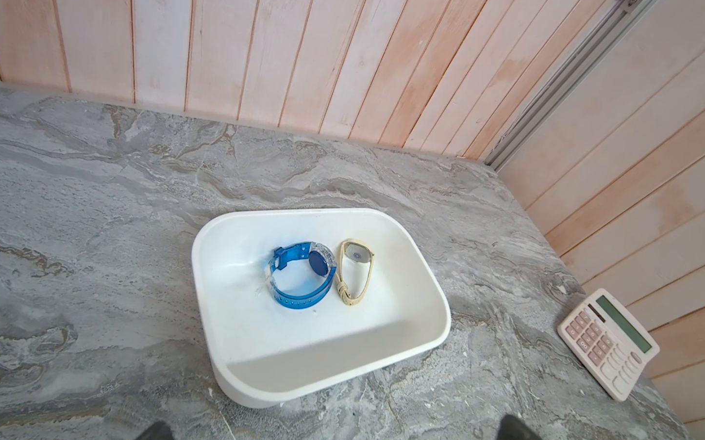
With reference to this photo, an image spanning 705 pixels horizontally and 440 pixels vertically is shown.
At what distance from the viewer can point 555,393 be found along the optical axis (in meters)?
0.422

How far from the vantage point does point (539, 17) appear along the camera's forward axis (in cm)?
60.4

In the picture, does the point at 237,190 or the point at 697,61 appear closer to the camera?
the point at 237,190

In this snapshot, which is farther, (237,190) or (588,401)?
(588,401)

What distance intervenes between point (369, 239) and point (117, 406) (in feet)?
0.906

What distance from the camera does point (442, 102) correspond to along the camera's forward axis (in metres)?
0.650

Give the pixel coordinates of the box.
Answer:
[320, 379]

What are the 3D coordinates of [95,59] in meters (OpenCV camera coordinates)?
(-0.305, -0.177, 0.385)

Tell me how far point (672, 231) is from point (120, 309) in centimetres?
79.8

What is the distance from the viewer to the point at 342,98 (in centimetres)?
55.7

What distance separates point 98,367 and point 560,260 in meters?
0.730

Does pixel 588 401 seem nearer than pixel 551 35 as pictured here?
Yes

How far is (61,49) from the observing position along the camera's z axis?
14.46 inches

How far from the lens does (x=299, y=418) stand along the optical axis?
0.269 m

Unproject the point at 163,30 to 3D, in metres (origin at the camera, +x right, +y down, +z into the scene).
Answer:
(-0.228, -0.211, 0.397)

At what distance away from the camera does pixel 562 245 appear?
2.323ft

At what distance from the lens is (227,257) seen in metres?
0.311

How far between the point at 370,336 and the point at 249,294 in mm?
135
